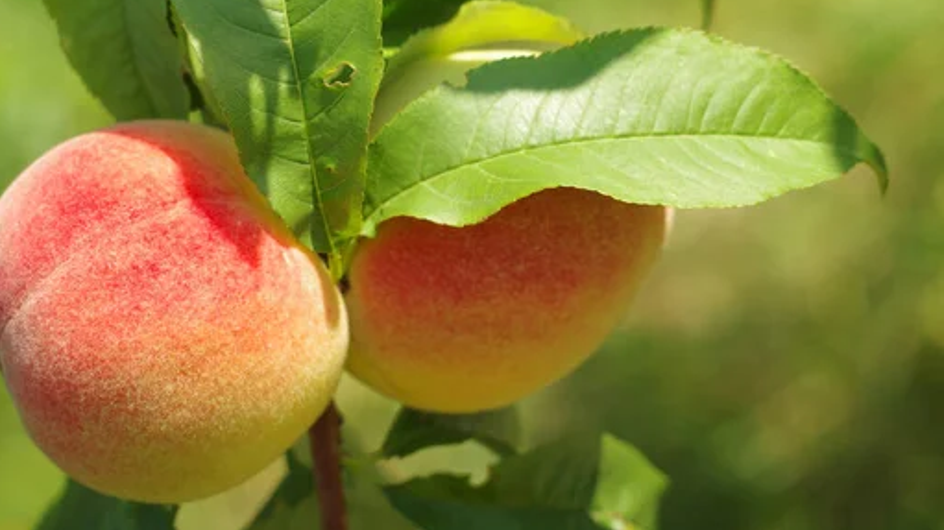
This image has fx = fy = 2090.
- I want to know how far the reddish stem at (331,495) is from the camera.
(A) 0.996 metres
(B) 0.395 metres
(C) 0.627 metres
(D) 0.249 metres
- B
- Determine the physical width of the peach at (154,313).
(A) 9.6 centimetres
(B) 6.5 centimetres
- B
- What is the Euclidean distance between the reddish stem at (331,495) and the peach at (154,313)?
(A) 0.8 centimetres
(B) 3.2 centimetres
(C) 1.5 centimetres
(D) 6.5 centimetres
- D
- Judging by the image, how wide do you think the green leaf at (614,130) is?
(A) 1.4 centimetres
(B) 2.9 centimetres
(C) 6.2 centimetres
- B
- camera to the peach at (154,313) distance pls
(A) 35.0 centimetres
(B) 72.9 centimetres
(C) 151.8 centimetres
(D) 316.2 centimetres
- A
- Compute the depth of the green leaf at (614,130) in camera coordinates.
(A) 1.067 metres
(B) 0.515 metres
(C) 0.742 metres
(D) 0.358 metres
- D
